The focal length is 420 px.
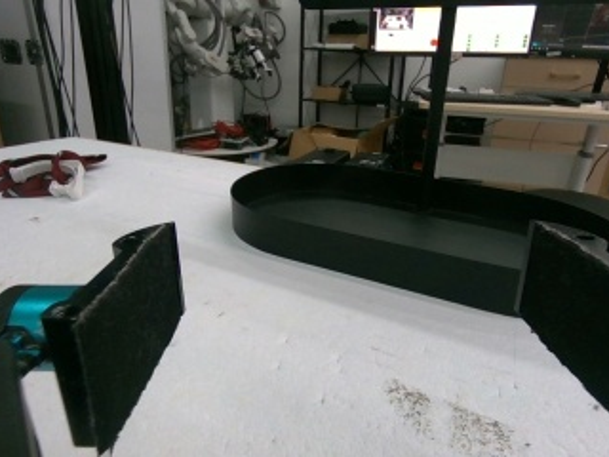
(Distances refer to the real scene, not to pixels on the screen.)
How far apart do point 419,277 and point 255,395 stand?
124mm

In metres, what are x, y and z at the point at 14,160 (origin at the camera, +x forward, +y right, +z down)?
(0.425, -0.300, -0.070)

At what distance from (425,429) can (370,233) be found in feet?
0.640

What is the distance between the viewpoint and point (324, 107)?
329.2cm

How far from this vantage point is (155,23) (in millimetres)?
2245

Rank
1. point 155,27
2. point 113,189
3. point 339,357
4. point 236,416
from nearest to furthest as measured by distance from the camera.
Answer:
1. point 236,416
2. point 339,357
3. point 113,189
4. point 155,27

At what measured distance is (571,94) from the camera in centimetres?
157.7

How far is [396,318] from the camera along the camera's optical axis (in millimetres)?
230

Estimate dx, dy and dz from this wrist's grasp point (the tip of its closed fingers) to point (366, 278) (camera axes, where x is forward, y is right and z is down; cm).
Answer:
(15.7, 3.1, 2.6)

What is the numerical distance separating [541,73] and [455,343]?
93.95 inches

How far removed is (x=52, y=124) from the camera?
2011 mm

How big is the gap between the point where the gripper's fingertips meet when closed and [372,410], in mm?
91

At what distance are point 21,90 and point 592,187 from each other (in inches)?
116.33

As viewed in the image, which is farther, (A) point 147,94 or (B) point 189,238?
(A) point 147,94

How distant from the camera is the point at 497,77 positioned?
2.411m

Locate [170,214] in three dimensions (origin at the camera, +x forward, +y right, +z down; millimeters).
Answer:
(368, -119, -13)

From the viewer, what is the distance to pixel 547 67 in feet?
6.890

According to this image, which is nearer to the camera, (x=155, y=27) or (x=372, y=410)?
(x=372, y=410)

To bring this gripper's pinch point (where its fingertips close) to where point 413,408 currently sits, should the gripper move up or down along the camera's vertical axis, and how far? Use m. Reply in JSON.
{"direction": "down", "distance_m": 0.068}

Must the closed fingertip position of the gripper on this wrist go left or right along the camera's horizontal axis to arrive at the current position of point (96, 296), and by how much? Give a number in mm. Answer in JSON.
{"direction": "left", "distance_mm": 40}

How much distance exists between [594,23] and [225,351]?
6.019ft

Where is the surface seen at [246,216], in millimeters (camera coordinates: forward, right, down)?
(301, -42, -9)

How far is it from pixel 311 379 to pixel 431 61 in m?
3.100

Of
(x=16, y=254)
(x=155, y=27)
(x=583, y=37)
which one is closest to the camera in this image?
(x=16, y=254)

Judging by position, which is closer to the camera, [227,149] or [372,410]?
[372,410]

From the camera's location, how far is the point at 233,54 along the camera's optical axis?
9.796ft

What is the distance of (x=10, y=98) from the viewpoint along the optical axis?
2.065 metres
